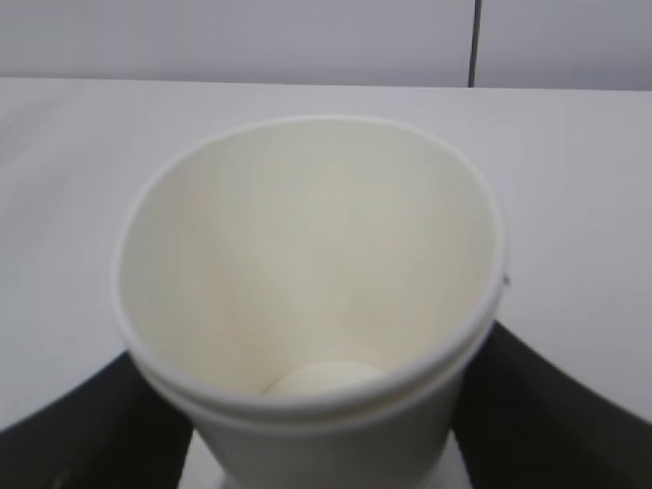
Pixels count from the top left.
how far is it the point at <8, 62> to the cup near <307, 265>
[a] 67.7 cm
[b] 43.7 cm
b
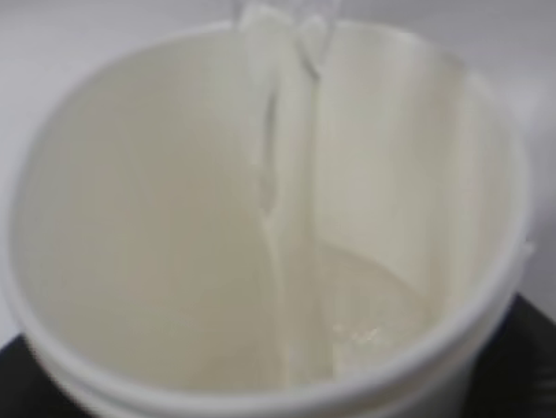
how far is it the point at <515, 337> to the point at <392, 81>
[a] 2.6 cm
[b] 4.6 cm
b
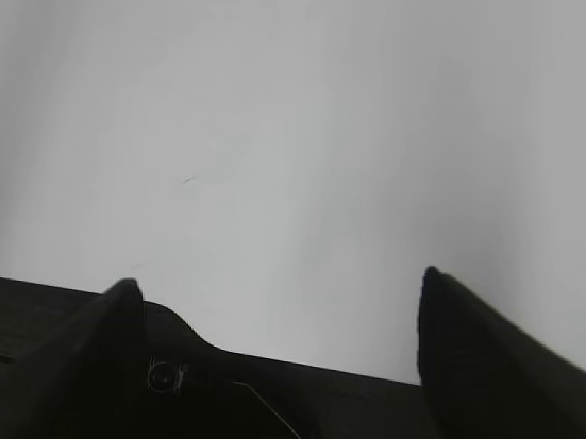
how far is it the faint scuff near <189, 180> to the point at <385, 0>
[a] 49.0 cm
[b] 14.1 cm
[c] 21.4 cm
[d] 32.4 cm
c
